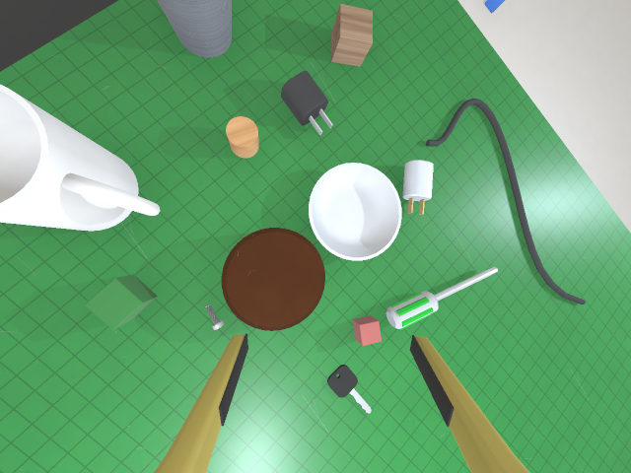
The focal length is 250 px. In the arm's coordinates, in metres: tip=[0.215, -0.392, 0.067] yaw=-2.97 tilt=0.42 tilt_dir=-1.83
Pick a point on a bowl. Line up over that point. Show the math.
Bowl: at (355, 211)
Where the gripper would land: (303, 304)
Offset right in the image ≈ 0.057 m
Offset up in the image ≈ 0.084 m
Image right, in the arm's axes = (cos(yaw), sin(yaw)) = (cos(-2.97), sin(-2.97)) = (-0.985, -0.171)
Image up, in the arm's axes = (-sin(yaw), cos(yaw)) = (0.171, -0.985)
Move = offset right × image right + offset up × image up = 0.057 × (-0.985, -0.171) + 0.084 × (0.171, -0.985) = (-0.042, -0.092) m
Target = tip + move = (0.215, -0.392) + (-0.042, -0.092) = (0.173, -0.484) m
Distance to move = √((-0.042)² + (-0.092)²) = 0.101 m
Lined up already (within 0.02 m)? 0.101 ≥ 0.02, so no
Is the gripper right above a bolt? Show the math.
Bolt: at (214, 317)
Where the gripper would land: (303, 304)
Offset right in the image ≈ -0.074 m
Offset up in the image ≈ -0.016 m
Image right, in the arm's axes = (cos(yaw), sin(yaw)) = (cos(-2.97), sin(-2.97)) = (-0.985, -0.171)
Image up, in the arm's axes = (-sin(yaw), cos(yaw)) = (0.171, -0.985)
Move = offset right × image right + offset up × image up = -0.074 × (-0.985, -0.171) + (-0.016) × (0.171, -0.985) = (0.070, 0.028) m
Target = tip + move = (0.215, -0.392) + (0.070, 0.028) = (0.285, -0.364) m
Distance to move = √(0.070² + 0.028²) = 0.075 m
Lined up (within 0.02 m)? 0.075 ≥ 0.02, so no
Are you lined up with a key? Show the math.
Key: at (346, 385)
Where the gripper would land: (303, 304)
Offset right in the image ≈ 0.050 m
Offset up in the image ≈ -0.088 m
Image right, in the arm's axes = (cos(yaw), sin(yaw)) = (cos(-2.97), sin(-2.97)) = (-0.985, -0.171)
Image up, in the arm's axes = (-sin(yaw), cos(yaw)) = (0.171, -0.985)
Move = offset right × image right + offset up × image up = 0.050 × (-0.985, -0.171) + (-0.088) × (0.171, -0.985) = (-0.064, 0.078) m
Target = tip + move = (0.215, -0.392) + (-0.064, 0.078) = (0.151, -0.314) m
Distance to move = √((-0.064)² + 0.078²) = 0.101 m
Lined up (within 0.02 m)? 0.101 ≥ 0.02, so no
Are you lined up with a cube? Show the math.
Cube: at (367, 330)
Where the gripper would land: (303, 304)
Offset right in the image ≈ 0.064 m
Offset up in the image ≈ -0.030 m
Image right, in the arm's axes = (cos(yaw), sin(yaw)) = (cos(-2.97), sin(-2.97)) = (-0.985, -0.171)
Image up, in the arm's axes = (-sin(yaw), cos(yaw)) = (0.171, -0.985)
Move = offset right × image right + offset up × image up = 0.064 × (-0.985, -0.171) + (-0.030) × (0.171, -0.985) = (-0.068, 0.019) m
Target = tip + move = (0.215, -0.392) + (-0.068, 0.019) = (0.147, -0.373) m
Distance to move = √((-0.068)² + 0.019²) = 0.071 m
Lined up (within 0.02 m)? 0.071 ≥ 0.02, so no
